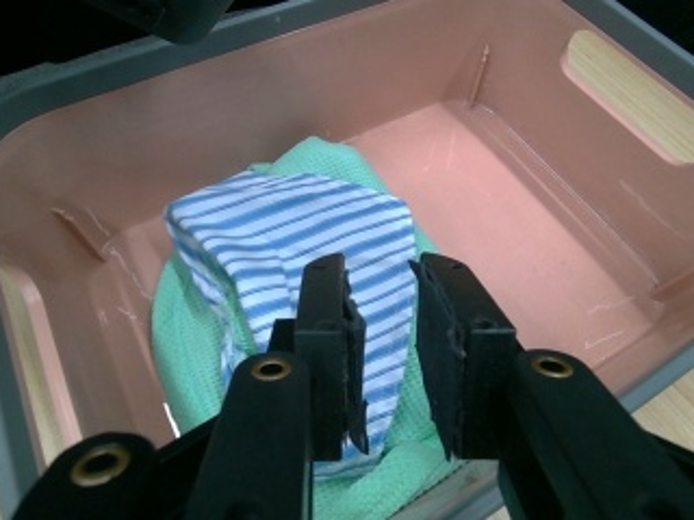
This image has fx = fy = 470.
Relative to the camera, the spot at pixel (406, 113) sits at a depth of 290 mm.
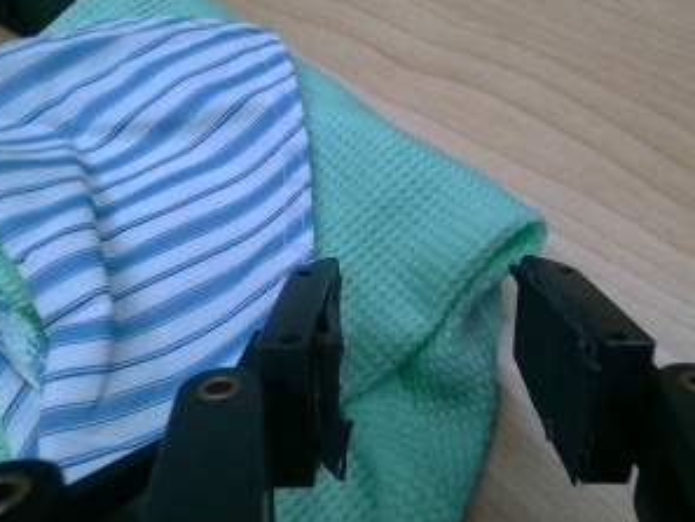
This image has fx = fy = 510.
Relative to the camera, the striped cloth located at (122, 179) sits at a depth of 130 mm.
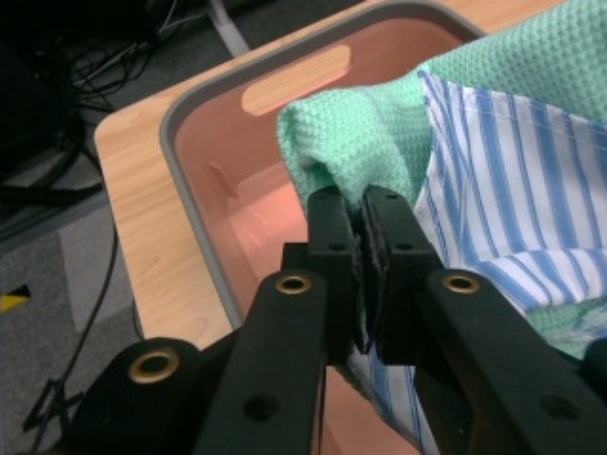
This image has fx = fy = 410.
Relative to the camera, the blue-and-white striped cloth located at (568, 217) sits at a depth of 115 mm.
